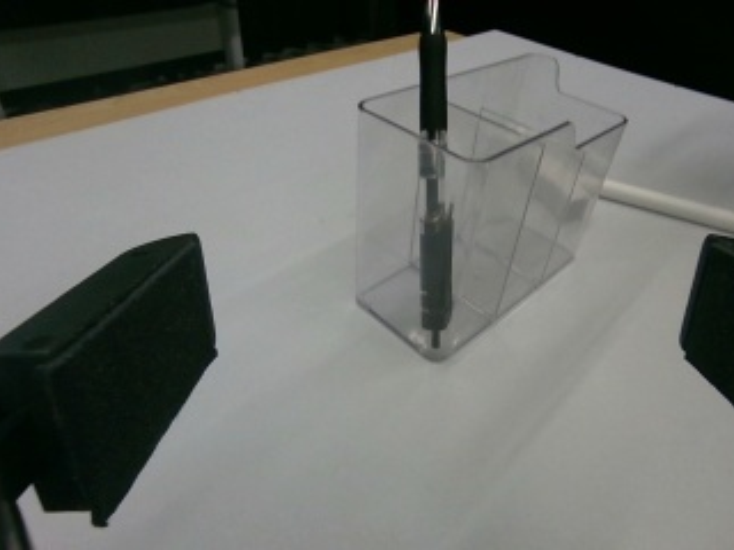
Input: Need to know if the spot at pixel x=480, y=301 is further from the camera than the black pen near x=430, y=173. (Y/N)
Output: Y.
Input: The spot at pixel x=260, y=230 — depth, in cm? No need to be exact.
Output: 30 cm or so.
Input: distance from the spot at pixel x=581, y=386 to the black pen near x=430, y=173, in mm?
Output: The distance is about 120 mm.
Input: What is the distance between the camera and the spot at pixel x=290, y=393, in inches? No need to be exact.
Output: The depth is 8 in.
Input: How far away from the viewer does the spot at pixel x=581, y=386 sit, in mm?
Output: Looks like 214 mm.
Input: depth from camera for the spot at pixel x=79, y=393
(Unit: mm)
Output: About 61 mm from the camera.
